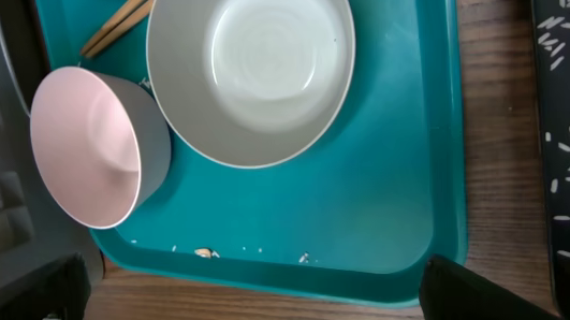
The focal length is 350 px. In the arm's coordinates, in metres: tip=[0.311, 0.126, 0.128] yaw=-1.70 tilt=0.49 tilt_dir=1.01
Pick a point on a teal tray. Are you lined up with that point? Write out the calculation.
Teal tray: at (359, 205)
Where the gripper would land: (348, 157)
Error right in the image ≈ 0.009 m
Error up in the image ≈ -0.029 m
Image right, in the arm's axes = (cos(yaw), sin(yaw)) = (cos(-1.70), sin(-1.70)) = (-0.129, -0.992)
Image up, in the arm's axes = (-sin(yaw), cos(yaw)) = (0.992, -0.129)
Move = error right · image right + error up · image up = 0.009 · (-0.129, -0.992) + (-0.029) · (0.992, -0.129) = (-0.030, -0.005) m
Goal = tip + move = (0.311, 0.126) + (-0.030, -0.005) = (0.281, 0.121) m
Length of the move = √((-0.030)² + (-0.005)²) = 0.030 m
Lined up (within 0.02 m)? 0.030 ≥ 0.02, so no
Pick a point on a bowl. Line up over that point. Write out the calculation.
Bowl: at (99, 126)
Where the gripper would land: (348, 157)
Error right in the image ≈ -0.208 m
Error up in the image ≈ 0.002 m
Image right, in the arm's axes = (cos(yaw), sin(yaw)) = (cos(-1.70), sin(-1.70)) = (-0.129, -0.992)
Image up, in the arm's axes = (-sin(yaw), cos(yaw)) = (0.992, -0.129)
Move = error right · image right + error up · image up = -0.208 · (-0.129, -0.992) + 0.002 · (0.992, -0.129) = (0.029, 0.206) m
Goal = tip + move = (0.311, 0.126) + (0.029, 0.206) = (0.340, 0.332) m
Length of the move = √(0.029² + 0.206²) = 0.208 m
Lined up already (within 0.02 m)? 0.208 ≥ 0.02, so no
